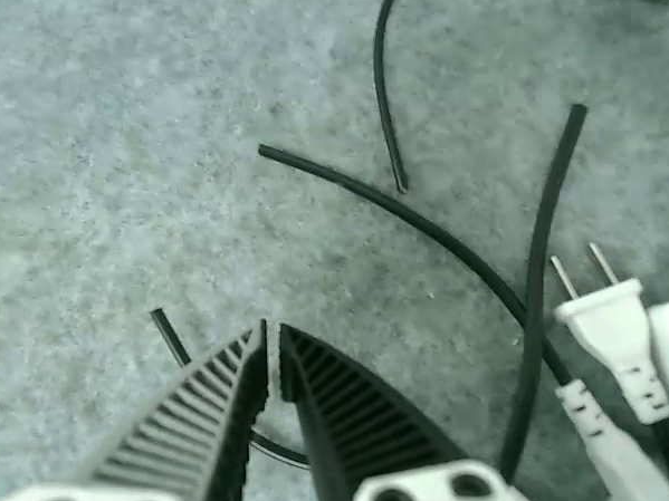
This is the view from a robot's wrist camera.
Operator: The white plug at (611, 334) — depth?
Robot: 14.1 centimeters
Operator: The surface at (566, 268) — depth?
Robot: 15.4 centimeters
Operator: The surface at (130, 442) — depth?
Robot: 8.3 centimeters
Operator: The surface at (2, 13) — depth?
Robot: 19.3 centimeters
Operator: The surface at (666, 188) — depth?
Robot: 15.4 centimeters
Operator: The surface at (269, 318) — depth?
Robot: 16.2 centimeters
